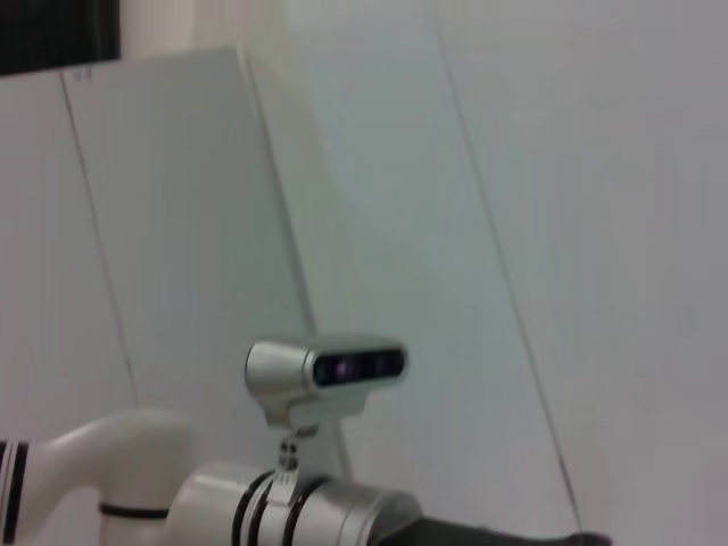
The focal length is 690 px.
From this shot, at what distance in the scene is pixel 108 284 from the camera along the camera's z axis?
1282mm

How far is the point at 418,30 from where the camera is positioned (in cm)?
73.1

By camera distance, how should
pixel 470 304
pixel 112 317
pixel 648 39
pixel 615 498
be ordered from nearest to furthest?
pixel 648 39 < pixel 615 498 < pixel 470 304 < pixel 112 317

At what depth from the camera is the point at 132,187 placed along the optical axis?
4.286 ft

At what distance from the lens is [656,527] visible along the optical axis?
1.919 feet

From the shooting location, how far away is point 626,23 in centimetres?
49.2

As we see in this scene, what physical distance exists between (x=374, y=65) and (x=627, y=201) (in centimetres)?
41.2

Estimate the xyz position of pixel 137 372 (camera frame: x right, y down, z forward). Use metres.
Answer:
(-0.435, 0.180, 1.285)

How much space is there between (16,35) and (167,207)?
306.3cm

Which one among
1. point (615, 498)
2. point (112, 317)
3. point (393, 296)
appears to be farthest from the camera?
point (112, 317)

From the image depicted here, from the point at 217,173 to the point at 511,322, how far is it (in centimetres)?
81.6

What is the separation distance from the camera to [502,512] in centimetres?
82.3

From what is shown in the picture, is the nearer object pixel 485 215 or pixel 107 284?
pixel 485 215

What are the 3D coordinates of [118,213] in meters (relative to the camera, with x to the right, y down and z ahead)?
(-0.473, -0.117, 1.297)

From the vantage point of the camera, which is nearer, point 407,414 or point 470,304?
point 470,304

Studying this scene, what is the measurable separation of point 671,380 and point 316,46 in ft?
2.221

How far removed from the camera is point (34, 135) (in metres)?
1.273

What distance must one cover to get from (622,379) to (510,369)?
0.165 meters

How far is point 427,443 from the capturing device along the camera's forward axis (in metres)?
0.971

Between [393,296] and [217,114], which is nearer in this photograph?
[393,296]

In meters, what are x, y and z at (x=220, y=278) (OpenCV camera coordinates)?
(-0.293, 0.005, 1.335)

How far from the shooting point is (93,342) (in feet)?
4.166

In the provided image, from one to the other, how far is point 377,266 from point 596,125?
48.1 cm
